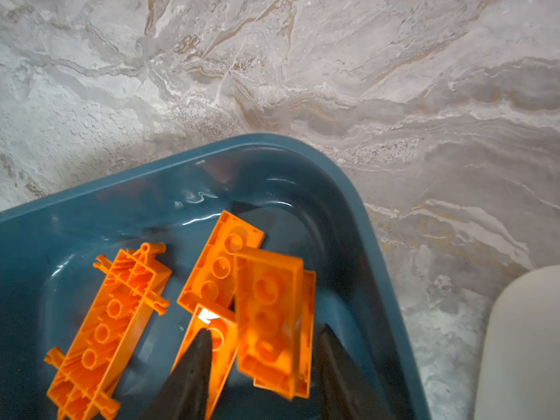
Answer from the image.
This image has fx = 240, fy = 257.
Farther one, the spot at pixel 103,293 or the spot at pixel 294,389?
Options: the spot at pixel 103,293 | the spot at pixel 294,389
the spot at pixel 103,293

Estimate the distance between the camera and the spot at pixel 496,107.
Options: 16.3 cm | 30.2 cm
16.3 cm

how far away is the spot at pixel 514,327 from the camera in this shot
Options: 13.5 cm | 19.2 cm
13.5 cm

